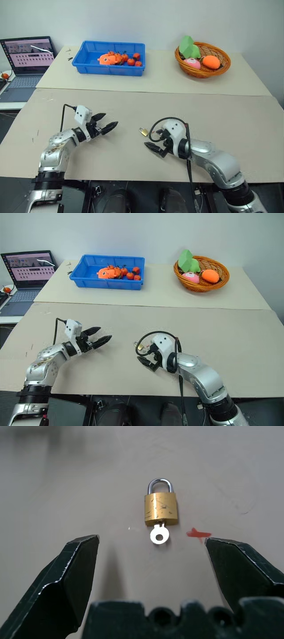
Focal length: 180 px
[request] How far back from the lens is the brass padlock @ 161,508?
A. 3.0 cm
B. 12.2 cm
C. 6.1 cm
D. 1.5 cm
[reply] B.
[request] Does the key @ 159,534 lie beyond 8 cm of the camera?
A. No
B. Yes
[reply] B.
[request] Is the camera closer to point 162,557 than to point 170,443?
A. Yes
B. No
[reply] A.
